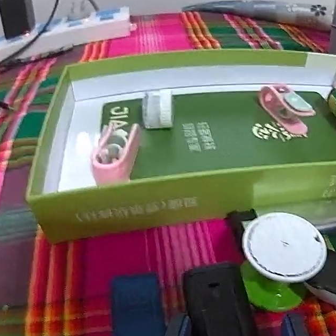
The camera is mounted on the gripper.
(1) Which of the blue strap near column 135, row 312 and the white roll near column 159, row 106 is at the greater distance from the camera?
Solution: the white roll
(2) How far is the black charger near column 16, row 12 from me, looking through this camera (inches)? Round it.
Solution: 14 in
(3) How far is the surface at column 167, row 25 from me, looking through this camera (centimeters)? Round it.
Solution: 43 cm
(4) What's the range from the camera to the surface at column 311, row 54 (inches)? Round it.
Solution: 10 in
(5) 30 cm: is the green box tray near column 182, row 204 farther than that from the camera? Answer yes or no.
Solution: no
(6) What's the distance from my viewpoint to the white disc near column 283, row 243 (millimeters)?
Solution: 120 mm
